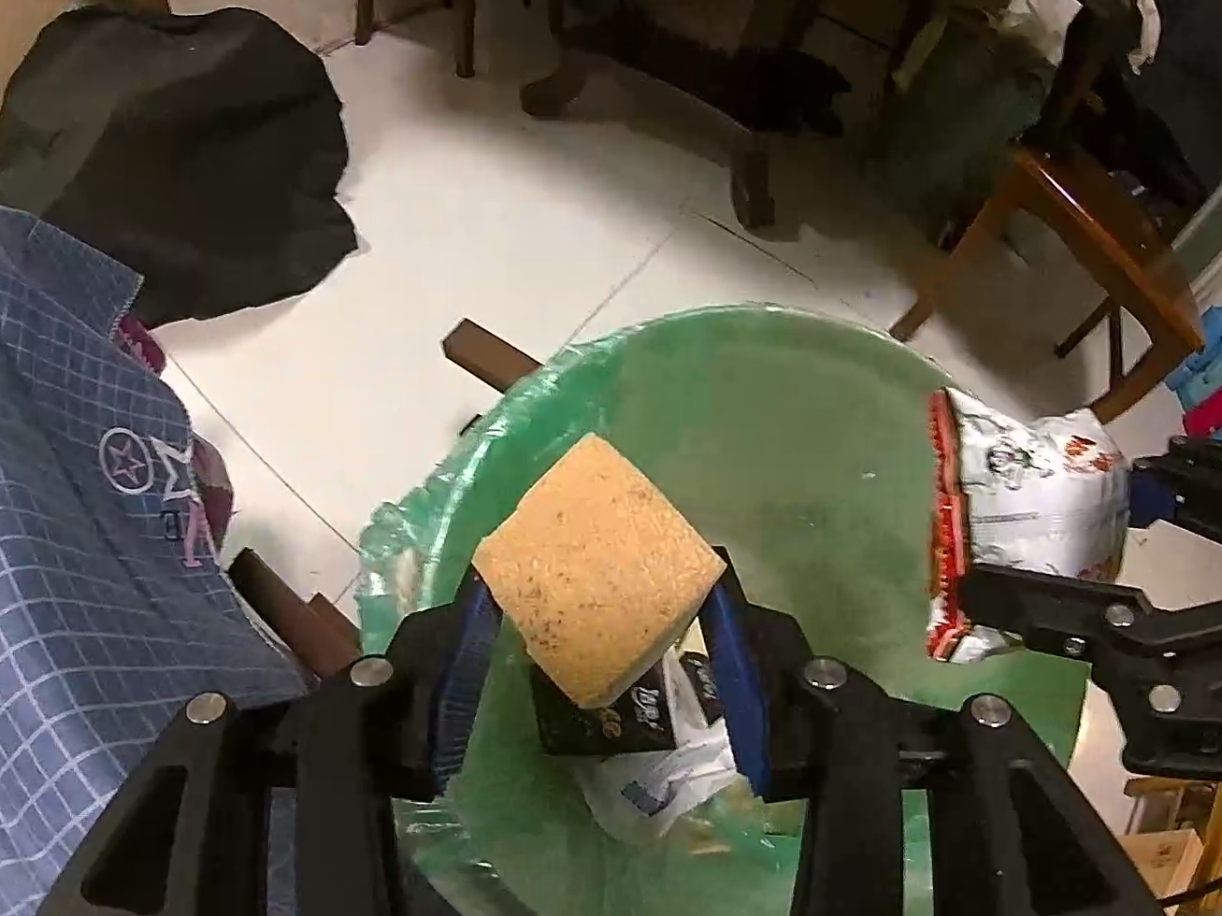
The direct distance between the tan sponge at 596,569 and the trash bin at 778,425 works out to 16.2 centimetres.
The estimated width of the tan sponge is 3.8 centimetres.
Depth-wise, of the trash bin and the tan sponge, the nearer is the tan sponge.
